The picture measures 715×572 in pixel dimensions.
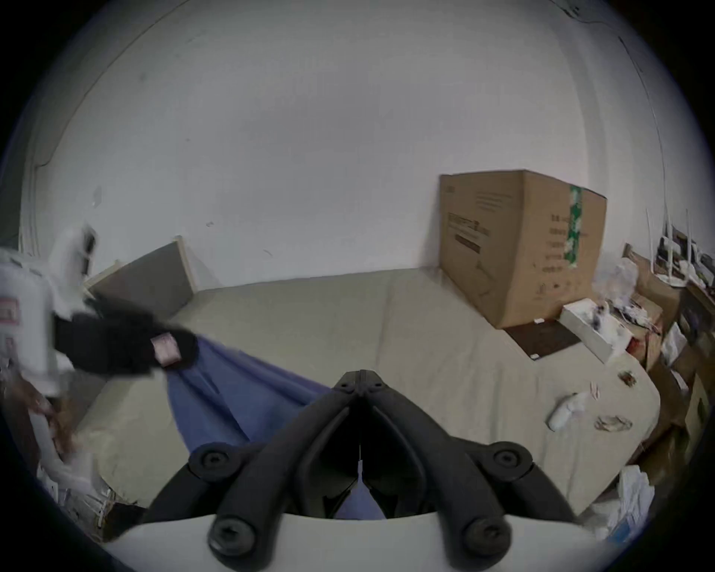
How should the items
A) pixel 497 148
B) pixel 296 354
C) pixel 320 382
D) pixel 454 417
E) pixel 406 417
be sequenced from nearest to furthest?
pixel 406 417, pixel 454 417, pixel 320 382, pixel 296 354, pixel 497 148

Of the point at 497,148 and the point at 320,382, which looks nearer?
the point at 320,382

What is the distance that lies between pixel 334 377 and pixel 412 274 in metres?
0.701

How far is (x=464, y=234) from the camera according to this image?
78.2 centimetres

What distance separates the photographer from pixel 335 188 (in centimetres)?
95.0

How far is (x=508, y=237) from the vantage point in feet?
1.654

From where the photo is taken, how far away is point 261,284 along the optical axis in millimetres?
1104

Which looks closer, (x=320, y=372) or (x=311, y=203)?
(x=320, y=372)

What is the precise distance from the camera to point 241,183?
0.905m

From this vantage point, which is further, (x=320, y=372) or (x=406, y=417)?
(x=320, y=372)

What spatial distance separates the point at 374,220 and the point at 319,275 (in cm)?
41.4

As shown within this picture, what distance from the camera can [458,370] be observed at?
1.523ft

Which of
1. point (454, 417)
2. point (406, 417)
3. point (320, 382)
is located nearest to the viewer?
point (406, 417)

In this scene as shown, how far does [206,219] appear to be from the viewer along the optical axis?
967mm

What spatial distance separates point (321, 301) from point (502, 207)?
74.4 centimetres

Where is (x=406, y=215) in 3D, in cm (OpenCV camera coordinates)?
(24.6, -36.1, 101.3)

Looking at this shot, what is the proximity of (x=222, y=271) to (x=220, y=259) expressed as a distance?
75 mm

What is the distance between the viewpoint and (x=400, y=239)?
106.6 centimetres

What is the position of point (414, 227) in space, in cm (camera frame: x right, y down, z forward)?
(29.5, -30.3, 104.0)

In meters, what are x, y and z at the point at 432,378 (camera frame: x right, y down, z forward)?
(0.180, 0.221, 0.456)

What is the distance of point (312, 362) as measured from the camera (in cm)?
54.4

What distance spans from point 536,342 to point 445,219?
0.704 meters

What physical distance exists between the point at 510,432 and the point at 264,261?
122.7cm
